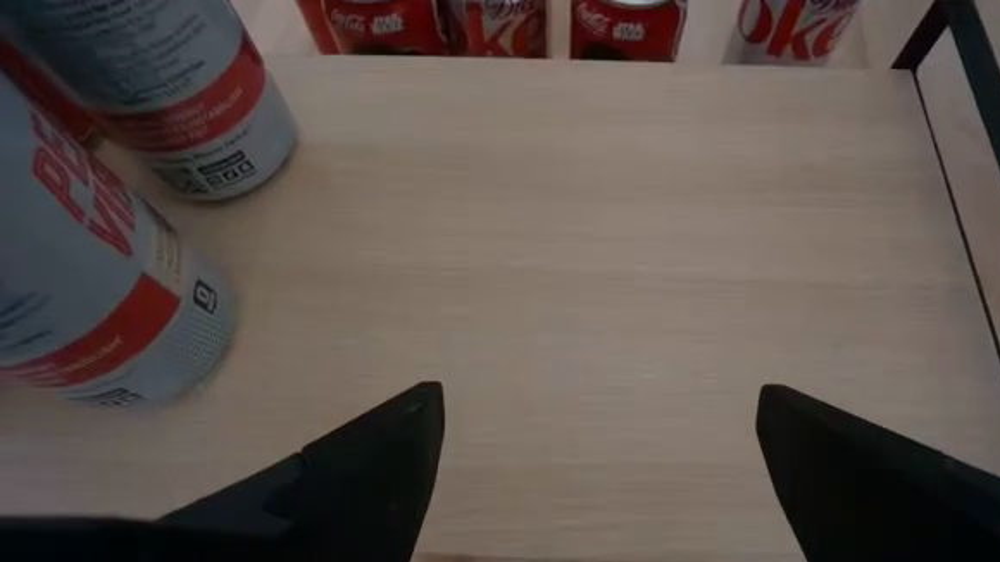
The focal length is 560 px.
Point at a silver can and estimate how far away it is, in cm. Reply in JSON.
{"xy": [787, 33], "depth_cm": 32.7}
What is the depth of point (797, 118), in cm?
22.5
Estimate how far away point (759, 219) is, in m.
0.205
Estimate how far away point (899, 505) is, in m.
0.069
